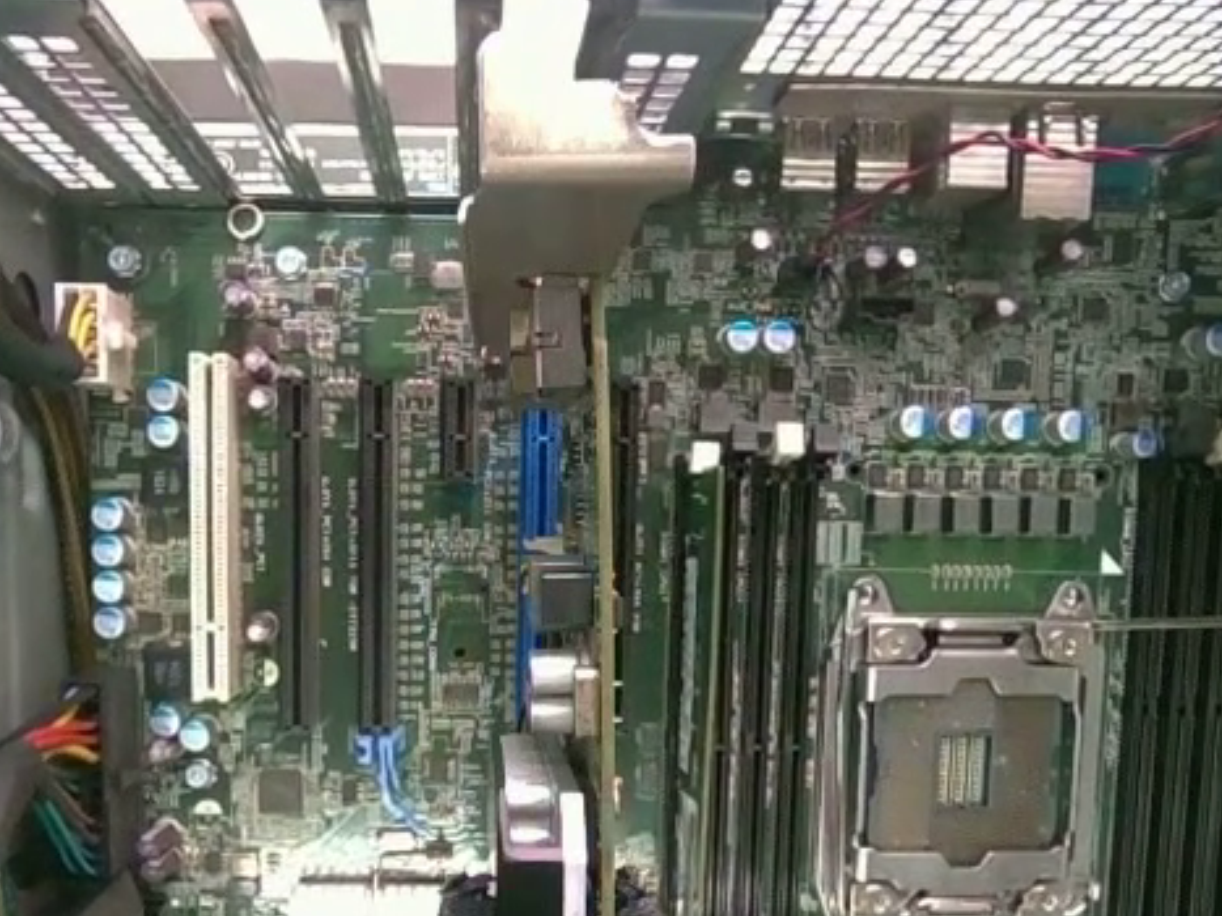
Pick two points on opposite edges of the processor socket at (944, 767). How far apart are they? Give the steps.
Real size: about 7.6 cm
Endpoints: (820, 764), (1097, 771)
Size in pixels = sqrt((1097 - 820)^2 + (771 - 764)^2) = 277 px
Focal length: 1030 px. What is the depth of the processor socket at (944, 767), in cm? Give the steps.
Depth = focal length * real size / size in pixels = 1030 * 7.6 / 277 = 28.3 cm
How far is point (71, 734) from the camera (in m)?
0.24
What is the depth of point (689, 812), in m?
0.27
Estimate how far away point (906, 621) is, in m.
0.27
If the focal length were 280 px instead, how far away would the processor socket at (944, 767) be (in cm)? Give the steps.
Depth = focal length * real size / size in pixels = 280 * 7.6 / 277 = 7.7 cm
